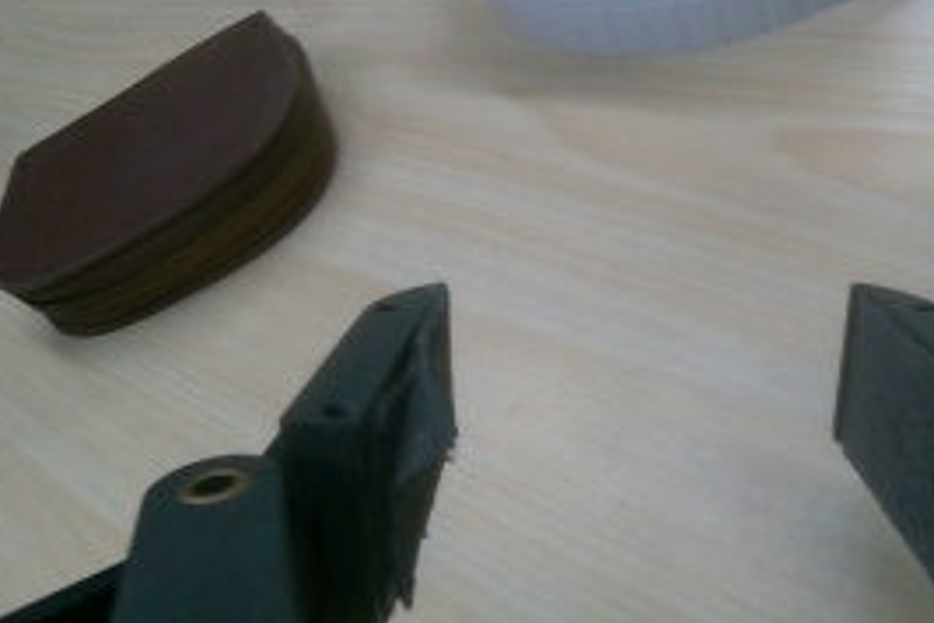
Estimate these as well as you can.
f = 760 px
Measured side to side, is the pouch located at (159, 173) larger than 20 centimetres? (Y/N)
N
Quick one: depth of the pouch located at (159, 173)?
~21.2 centimetres
